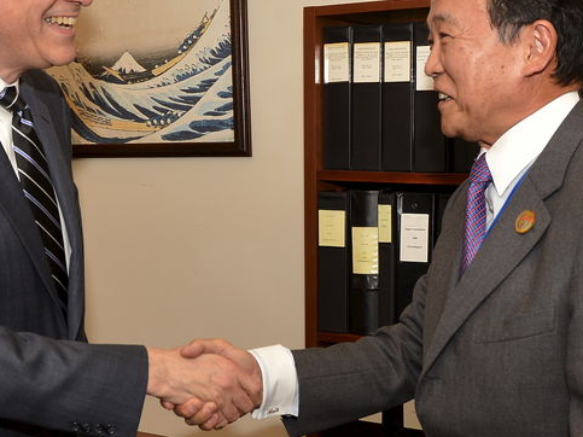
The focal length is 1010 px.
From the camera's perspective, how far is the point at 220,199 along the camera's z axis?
3.33 m

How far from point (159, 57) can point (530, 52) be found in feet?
6.23

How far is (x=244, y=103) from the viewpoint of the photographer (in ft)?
10.5

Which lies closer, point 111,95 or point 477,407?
point 477,407

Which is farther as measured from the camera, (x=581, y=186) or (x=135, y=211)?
(x=135, y=211)

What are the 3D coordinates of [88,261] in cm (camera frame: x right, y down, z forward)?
(-73, 15, 362)

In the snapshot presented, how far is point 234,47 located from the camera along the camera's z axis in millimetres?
3195

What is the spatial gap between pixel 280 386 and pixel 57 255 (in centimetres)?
51

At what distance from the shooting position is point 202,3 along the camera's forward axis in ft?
10.7

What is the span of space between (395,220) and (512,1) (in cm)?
97

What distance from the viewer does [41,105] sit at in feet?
6.73

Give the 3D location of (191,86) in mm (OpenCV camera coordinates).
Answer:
(-331, -437, 3322)

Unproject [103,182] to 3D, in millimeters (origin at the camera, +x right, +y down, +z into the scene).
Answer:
(-676, -128, 3600)

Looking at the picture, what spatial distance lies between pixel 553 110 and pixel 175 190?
1.90 meters

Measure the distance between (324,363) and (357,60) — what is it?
0.90 metres

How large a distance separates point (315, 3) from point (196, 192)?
759mm

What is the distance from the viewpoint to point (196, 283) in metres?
3.41

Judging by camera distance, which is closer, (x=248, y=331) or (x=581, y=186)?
(x=581, y=186)

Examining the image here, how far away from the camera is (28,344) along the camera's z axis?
1.66 metres

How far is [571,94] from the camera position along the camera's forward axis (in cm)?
174

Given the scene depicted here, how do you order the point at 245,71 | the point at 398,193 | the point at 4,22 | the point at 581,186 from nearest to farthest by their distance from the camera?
1. the point at 581,186
2. the point at 4,22
3. the point at 398,193
4. the point at 245,71

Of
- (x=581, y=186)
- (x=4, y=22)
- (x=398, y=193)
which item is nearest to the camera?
(x=581, y=186)

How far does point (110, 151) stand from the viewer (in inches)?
139
